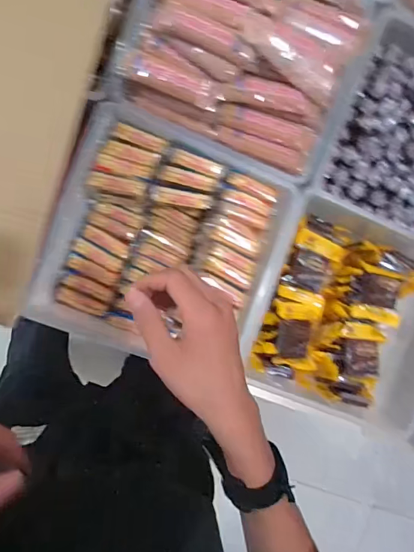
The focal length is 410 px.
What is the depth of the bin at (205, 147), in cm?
60.0
